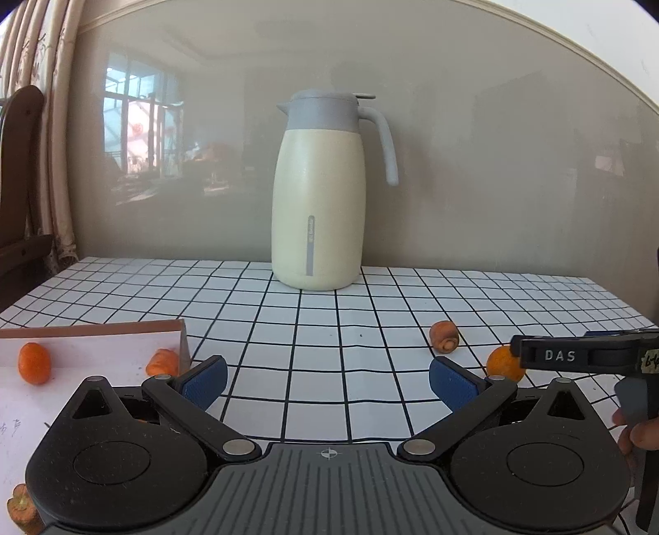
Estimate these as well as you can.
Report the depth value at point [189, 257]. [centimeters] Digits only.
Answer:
54.4
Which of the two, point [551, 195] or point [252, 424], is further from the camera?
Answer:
point [551, 195]
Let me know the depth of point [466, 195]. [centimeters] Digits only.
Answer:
50.9
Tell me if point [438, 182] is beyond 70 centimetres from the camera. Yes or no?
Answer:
no
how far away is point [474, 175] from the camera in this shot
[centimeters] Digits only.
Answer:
49.5
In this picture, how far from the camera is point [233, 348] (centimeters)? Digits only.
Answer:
29.0
